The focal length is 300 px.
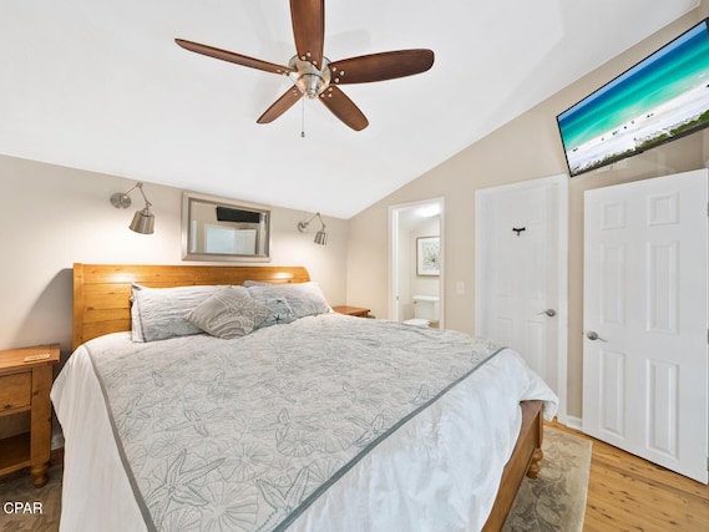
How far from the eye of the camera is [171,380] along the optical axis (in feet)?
4.33

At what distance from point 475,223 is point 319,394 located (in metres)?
2.62

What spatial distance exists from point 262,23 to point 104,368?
2026mm

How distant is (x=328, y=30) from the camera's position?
1749mm

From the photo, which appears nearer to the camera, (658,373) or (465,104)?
(658,373)

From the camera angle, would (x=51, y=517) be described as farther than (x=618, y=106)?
No

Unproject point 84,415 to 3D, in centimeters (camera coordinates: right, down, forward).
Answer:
(-119, 66, 130)

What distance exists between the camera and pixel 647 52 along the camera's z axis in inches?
89.7

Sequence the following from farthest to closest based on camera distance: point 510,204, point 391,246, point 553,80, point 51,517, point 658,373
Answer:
1. point 391,246
2. point 510,204
3. point 553,80
4. point 658,373
5. point 51,517

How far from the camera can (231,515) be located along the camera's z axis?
610 millimetres

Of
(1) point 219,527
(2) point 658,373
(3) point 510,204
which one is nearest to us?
(1) point 219,527

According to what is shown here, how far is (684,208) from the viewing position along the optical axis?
194 cm

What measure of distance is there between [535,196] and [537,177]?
0.17 m

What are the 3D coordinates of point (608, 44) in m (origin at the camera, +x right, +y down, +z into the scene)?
(1.93, -1.69, 2.27)

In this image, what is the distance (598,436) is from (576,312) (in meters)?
0.96

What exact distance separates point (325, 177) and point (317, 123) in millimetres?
808

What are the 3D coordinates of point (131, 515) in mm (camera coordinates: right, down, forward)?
(-497, 554, 655)

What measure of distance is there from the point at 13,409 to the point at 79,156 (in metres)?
1.68

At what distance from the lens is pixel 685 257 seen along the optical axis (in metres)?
1.93

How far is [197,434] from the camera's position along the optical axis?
0.90 metres

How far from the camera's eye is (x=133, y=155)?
226cm

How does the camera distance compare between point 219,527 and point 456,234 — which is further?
point 456,234

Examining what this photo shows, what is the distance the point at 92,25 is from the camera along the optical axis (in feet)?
4.81
